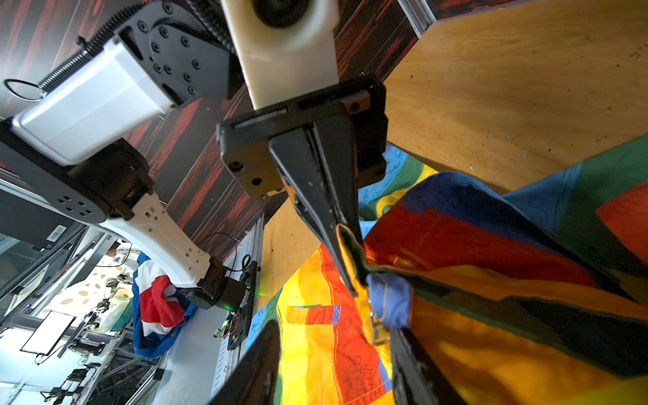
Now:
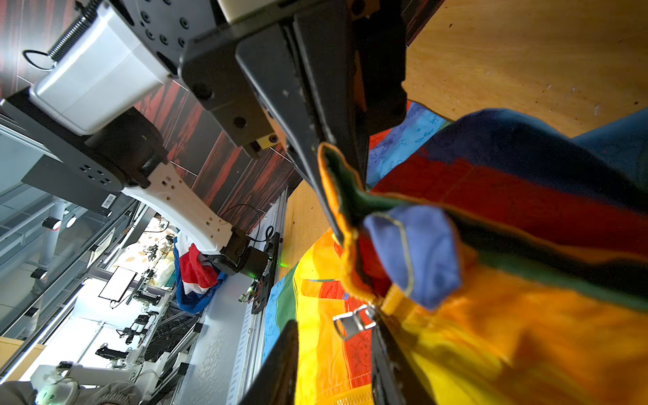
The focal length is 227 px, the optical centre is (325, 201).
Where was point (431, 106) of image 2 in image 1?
[399, 143]
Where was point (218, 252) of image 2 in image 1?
[194, 285]
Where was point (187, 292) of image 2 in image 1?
[147, 333]
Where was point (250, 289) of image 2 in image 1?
[226, 323]
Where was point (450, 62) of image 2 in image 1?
[413, 107]
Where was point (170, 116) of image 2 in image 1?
[142, 143]
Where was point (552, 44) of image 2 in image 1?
[490, 101]
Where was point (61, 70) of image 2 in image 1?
[52, 100]
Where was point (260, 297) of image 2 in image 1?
[238, 331]
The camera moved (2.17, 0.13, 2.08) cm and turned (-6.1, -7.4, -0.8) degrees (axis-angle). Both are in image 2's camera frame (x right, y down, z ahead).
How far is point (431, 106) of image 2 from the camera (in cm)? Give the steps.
Match in image 1: (399, 143)
Lens distortion: small
With the camera's turn undone = (399, 143) rotated by (6.1, 7.4, 0.8) degrees = (437, 114)
Disparity in y = 114 - 106 = 8 px, too small to triangulate
Depth ≈ 35.1 cm
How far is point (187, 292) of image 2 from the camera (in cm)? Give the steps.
Match in image 1: (147, 333)
Lens distortion: small, but non-square pixels can throw off triangulation
Depth ≈ 91.6 cm
